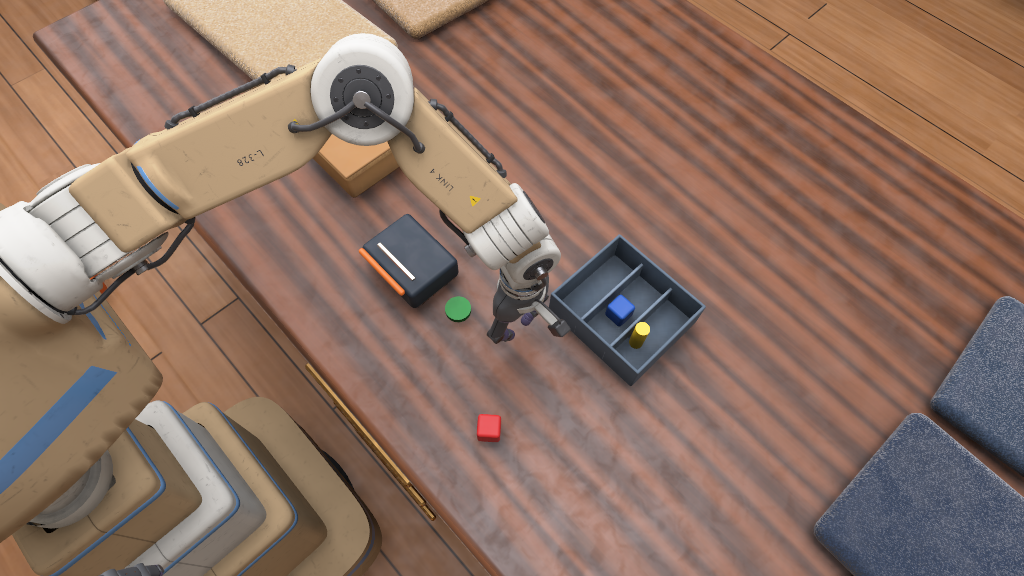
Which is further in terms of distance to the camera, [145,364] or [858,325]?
[858,325]

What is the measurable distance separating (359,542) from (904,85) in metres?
2.453

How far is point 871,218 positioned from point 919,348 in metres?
0.247

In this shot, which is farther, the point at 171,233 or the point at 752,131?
the point at 171,233

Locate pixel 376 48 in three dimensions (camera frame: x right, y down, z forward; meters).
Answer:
(-0.118, -0.208, 0.551)

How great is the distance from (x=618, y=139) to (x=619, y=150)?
26 millimetres

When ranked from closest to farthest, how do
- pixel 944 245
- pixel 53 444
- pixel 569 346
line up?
pixel 53 444 < pixel 569 346 < pixel 944 245

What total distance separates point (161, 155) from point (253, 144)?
81 millimetres

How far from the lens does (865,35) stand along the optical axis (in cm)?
250.7

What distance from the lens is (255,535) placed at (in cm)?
118.3

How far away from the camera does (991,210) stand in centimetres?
113.7

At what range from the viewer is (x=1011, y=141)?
227.2 cm

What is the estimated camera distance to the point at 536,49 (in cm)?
130.1

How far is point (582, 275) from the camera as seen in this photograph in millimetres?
1023

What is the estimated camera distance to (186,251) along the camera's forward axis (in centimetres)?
201.1

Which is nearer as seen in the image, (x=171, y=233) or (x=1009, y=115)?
(x=171, y=233)

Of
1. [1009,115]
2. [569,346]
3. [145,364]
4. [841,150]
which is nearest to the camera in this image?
[145,364]

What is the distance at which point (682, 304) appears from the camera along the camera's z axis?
3.329ft

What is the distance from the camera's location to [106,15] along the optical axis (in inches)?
52.17

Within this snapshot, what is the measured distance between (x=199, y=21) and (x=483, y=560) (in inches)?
45.44

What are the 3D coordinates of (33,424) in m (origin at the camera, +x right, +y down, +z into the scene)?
(-0.485, 0.138, 0.643)

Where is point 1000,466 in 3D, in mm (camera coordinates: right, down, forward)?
(716, 261, 929)

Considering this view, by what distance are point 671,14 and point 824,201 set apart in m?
0.528
